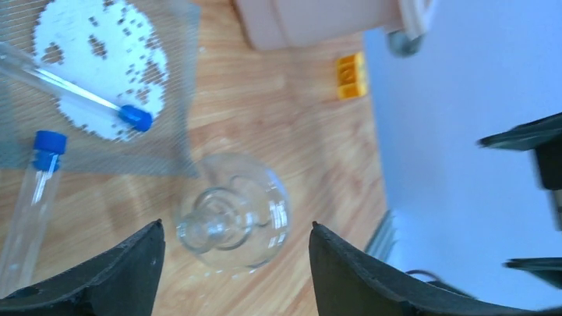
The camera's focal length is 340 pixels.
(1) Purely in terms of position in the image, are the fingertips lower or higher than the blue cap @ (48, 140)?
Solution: Lower
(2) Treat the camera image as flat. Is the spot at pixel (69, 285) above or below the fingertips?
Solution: Below
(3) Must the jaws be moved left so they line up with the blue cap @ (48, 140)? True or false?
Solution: True
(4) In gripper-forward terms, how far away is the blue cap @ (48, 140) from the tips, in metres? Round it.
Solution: 0.03 m
